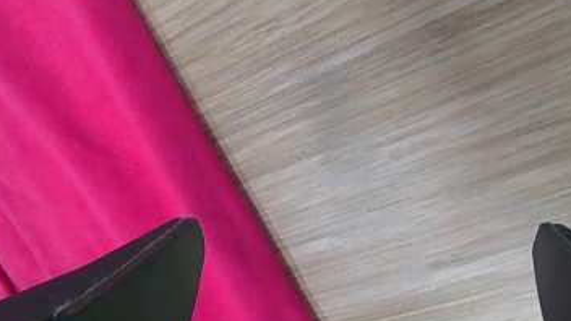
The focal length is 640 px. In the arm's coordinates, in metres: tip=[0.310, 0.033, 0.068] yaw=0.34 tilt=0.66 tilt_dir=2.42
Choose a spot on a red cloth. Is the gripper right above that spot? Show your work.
Red cloth: at (28, 136)
Spot straight below the gripper: (430, 167)
Offset right in the picture ≈ -0.157 m
Offset up in the picture ≈ -0.004 m
Picture right, in the arm's axes = (cos(yaw), sin(yaw)) = (cos(0.34), sin(0.34)) = (0.943, 0.333)
Picture up, in the arm's axes = (-sin(yaw), cos(yaw)) = (-0.333, 0.943)
Move = offset right * picture right + offset up * picture up = -0.157 * (0.943, 0.333) + (-0.004) * (-0.333, 0.943) = (-0.147, -0.056) m
Target = tip + move = (0.310, 0.033) + (-0.147, -0.056) = (0.163, -0.023) m
Distance to move = sqrt((-0.147)^2 + (-0.056)^2) = 0.157 m
Lined up (within 0.02 m)? 0.157 >= 0.02, so no
